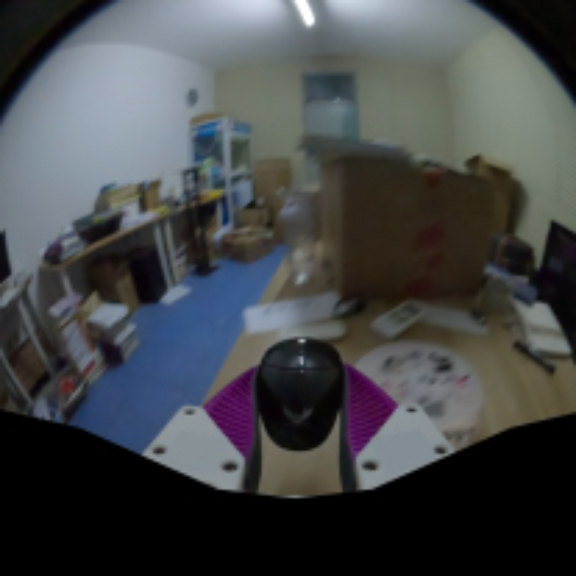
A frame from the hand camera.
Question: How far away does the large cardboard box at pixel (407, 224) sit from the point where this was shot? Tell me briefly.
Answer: The camera is 0.45 meters from the large cardboard box at pixel (407, 224).

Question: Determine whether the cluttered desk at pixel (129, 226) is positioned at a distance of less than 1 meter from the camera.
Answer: No.

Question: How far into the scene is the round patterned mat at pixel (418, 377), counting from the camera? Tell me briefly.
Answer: That's 0.33 meters.

